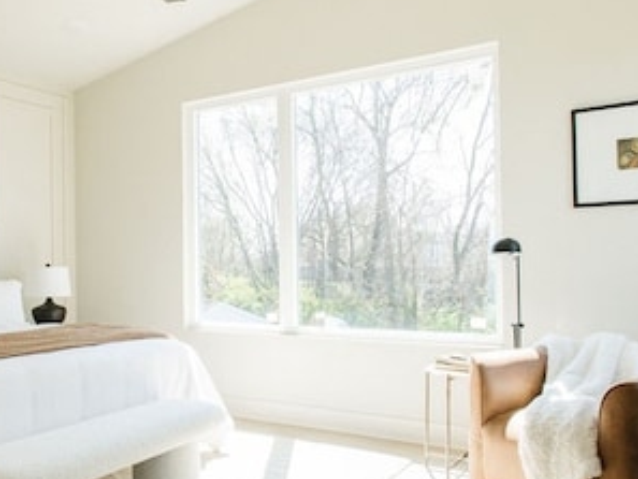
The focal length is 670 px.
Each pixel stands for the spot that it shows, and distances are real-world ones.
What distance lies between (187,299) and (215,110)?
4.72 ft

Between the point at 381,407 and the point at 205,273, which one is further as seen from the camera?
the point at 205,273

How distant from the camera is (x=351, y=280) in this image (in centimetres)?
446

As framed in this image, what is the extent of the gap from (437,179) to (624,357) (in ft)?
5.15

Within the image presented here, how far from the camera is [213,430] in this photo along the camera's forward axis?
3.05 m

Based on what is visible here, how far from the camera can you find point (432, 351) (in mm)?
4055

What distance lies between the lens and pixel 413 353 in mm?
4113

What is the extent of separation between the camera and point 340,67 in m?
4.41

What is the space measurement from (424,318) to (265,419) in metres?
1.33

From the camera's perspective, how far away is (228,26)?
4844 mm

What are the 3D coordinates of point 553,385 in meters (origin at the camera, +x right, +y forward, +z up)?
(0.98, 2.97, -0.63)

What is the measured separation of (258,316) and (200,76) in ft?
5.99

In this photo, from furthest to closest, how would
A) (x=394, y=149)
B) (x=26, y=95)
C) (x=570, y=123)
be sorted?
1. (x=26, y=95)
2. (x=394, y=149)
3. (x=570, y=123)

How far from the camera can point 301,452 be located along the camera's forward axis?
3.81 meters

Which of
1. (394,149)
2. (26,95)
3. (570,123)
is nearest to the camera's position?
(570,123)

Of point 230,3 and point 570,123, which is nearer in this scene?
point 570,123

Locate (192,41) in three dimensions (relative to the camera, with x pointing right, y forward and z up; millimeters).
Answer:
(-963, 4986, 1470)

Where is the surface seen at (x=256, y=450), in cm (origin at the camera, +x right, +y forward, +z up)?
(-37, 384, -123)

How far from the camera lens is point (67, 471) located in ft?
7.62

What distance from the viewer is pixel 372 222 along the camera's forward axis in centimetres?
441

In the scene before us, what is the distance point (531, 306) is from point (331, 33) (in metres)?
2.13

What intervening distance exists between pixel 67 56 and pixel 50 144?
79 cm

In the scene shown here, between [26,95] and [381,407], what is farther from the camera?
[26,95]
